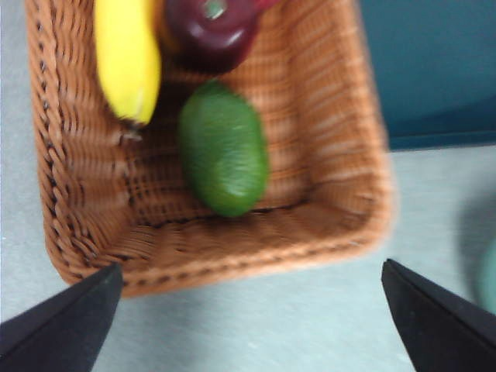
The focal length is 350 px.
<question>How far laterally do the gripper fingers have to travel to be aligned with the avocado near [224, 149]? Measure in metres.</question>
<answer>left 0.018 metres</answer>
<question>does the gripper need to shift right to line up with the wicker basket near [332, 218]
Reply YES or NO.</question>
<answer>YES</answer>
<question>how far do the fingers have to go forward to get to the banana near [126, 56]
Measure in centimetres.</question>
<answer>about 11.8 centimetres</answer>
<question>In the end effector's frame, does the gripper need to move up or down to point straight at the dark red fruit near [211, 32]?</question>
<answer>up</answer>
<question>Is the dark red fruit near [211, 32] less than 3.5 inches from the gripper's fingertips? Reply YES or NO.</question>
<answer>NO</answer>
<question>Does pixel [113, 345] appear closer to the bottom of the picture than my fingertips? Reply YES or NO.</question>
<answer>YES</answer>
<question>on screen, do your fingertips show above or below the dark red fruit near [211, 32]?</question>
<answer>below</answer>
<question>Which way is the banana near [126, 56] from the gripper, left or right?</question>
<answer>left</answer>
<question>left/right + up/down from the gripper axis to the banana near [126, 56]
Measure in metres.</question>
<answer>left 0.076 metres; up 0.070 metres</answer>
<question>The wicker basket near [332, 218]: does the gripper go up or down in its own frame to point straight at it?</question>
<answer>down</answer>
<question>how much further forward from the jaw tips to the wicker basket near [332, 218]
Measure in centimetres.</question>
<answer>about 10.2 centimetres</answer>
